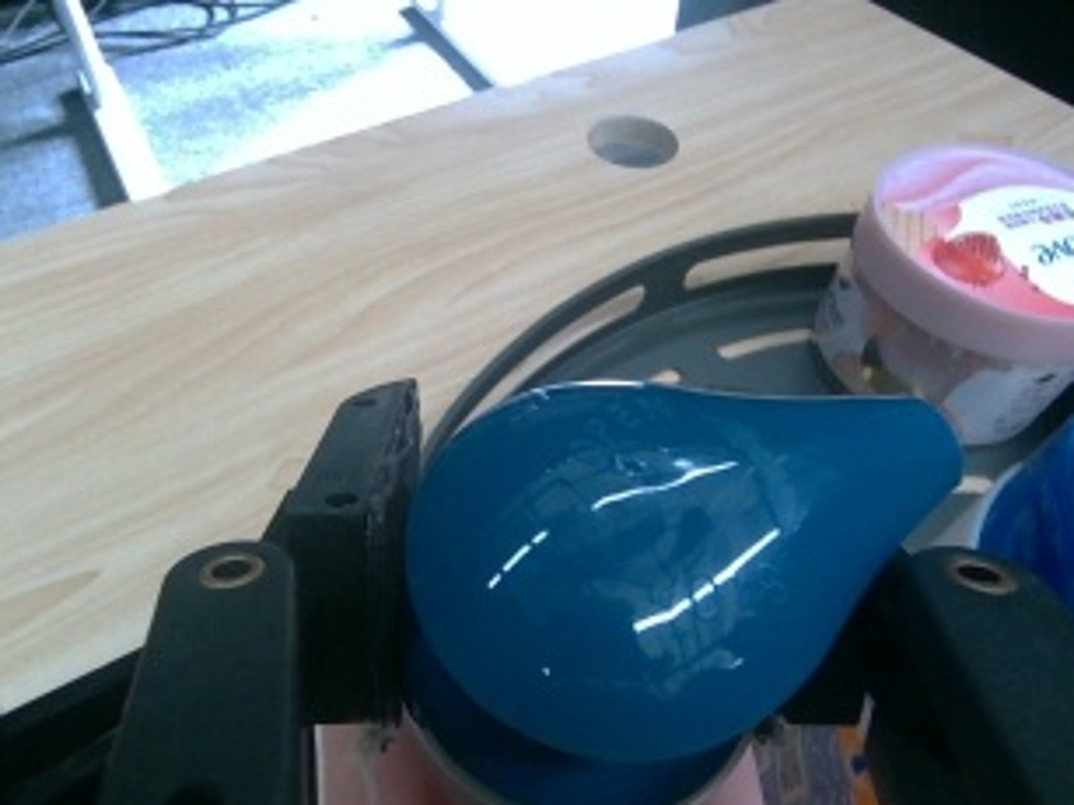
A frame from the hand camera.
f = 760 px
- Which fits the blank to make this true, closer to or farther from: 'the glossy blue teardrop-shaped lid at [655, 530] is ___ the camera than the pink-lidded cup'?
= closer to
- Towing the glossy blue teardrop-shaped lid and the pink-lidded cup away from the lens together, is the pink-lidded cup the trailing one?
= no
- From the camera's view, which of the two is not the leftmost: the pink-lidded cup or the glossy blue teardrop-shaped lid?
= the pink-lidded cup
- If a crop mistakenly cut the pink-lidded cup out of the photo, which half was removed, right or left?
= right
